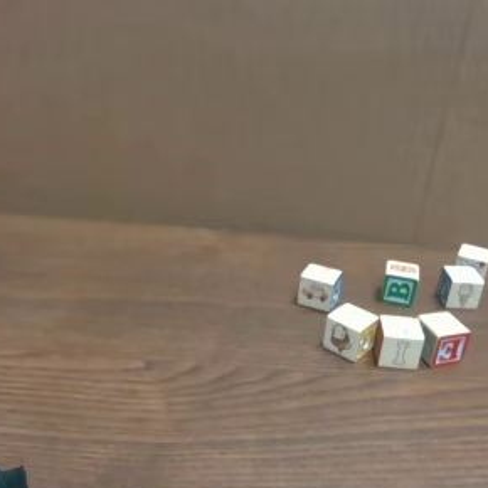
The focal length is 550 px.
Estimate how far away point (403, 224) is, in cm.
61.6
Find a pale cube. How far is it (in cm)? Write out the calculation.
Location: (349, 337)
Opposite edges: (327, 320), (374, 343)
Size in pixels = √((374 − 327)² + (343 − 320)²) = 52 px
Actual size ≈ 3.9 cm
Depth = focal length × actual size / size in pixels = 550 × 3.9 / 52 = 41.2 cm
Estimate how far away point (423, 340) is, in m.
0.395
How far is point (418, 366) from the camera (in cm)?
41.8
